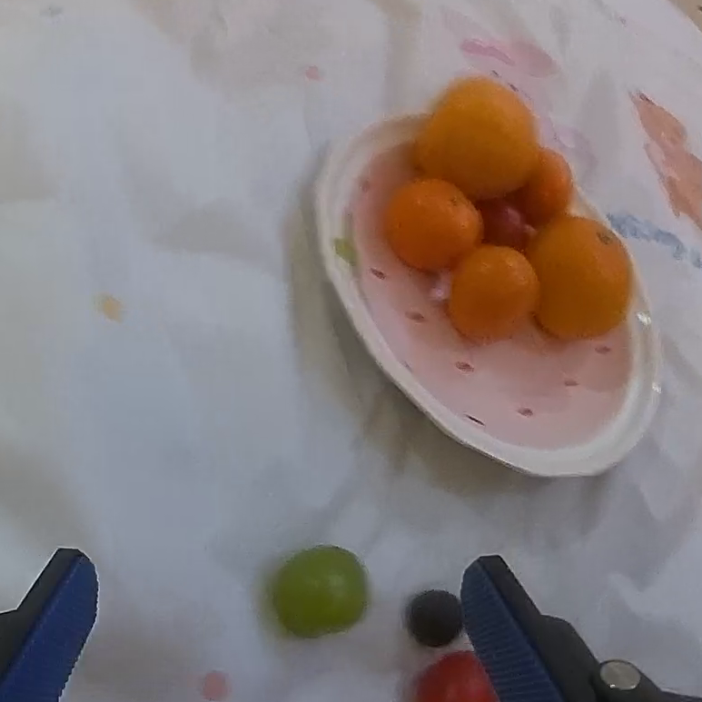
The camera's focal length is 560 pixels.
If a person looks straight into the lens, is the red tomato seen at x=453, y=688 on their right side relative to the green fruit seen at x=317, y=590? No.
If the photo were rotated 180 degrees, which side of the green fruit seen at x=317, y=590 would the red tomato seen at x=453, y=688 be on, right or left? Left.
To set a sponge in the same half of the image as the part of the white cloth seen at x=70, y=323, should the robot put it in the right or left half? Left.
